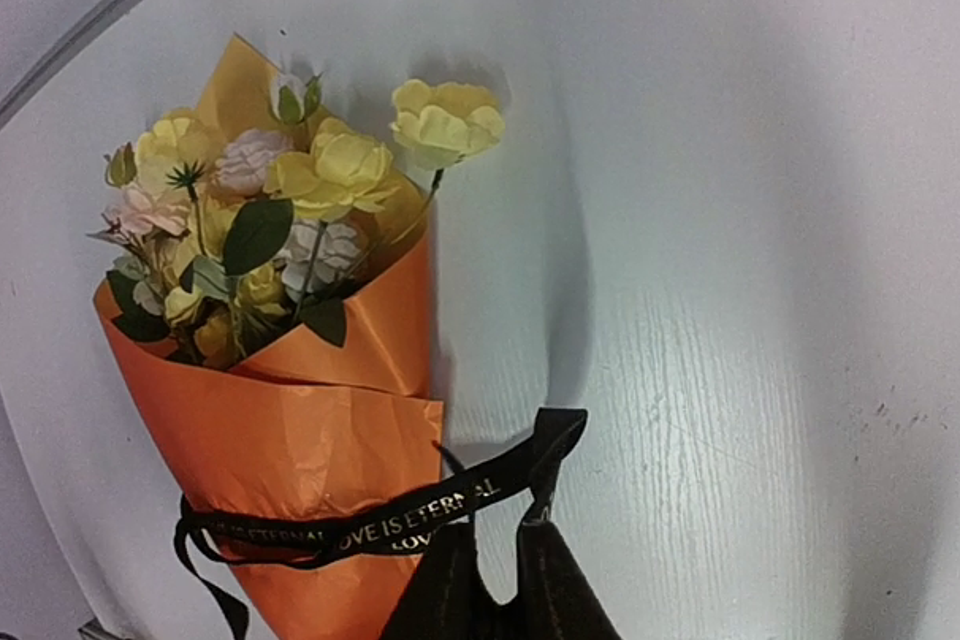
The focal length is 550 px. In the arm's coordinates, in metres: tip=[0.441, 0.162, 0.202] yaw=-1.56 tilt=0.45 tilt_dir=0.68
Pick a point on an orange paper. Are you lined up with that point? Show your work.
Orange paper: pixel (312, 431)
Going straight down, the gripper lands at: (606, 323)
Offset right in the picture ≈ -0.157 m
Offset up in the picture ≈ -0.061 m
Picture right, in the arm's axes = (cos(yaw), sin(yaw)) = (cos(-1.56), sin(-1.56)) = (0.011, -1.000)
Picture up, in the arm's axes = (-sin(yaw), cos(yaw)) = (1.000, 0.011)
Move = offset right * picture right + offset up * picture up = -0.157 * (0.011, -1.000) + (-0.061) * (1.000, 0.011) = (-0.063, 0.156) m
Target = tip + move = (0.441, 0.162) + (-0.063, 0.156) = (0.378, 0.318) m
Length of the move = sqrt((-0.063)^2 + 0.156^2) = 0.168 m
Lined up (within 0.02 m)? 0.168 >= 0.02, so no
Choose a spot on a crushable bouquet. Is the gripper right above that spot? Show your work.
Crushable bouquet: pixel (263, 300)
Going straight down, the gripper lands at: (606, 323)
Offset right in the picture ≈ -0.188 m
Offset up in the picture ≈ 0.012 m
Picture right, in the arm's axes = (cos(yaw), sin(yaw)) = (cos(-1.56), sin(-1.56)) = (0.011, -1.000)
Picture up, in the arm's axes = (-sin(yaw), cos(yaw)) = (1.000, 0.011)
Move = offset right * picture right + offset up * picture up = -0.188 * (0.011, -1.000) + 0.012 * (1.000, 0.011) = (0.010, 0.188) m
Target = tip + move = (0.441, 0.162) + (0.010, 0.188) = (0.451, 0.350) m
Length of the move = sqrt(0.010^2 + 0.188^2) = 0.188 m
Lined up (within 0.02 m)? 0.188 >= 0.02, so no
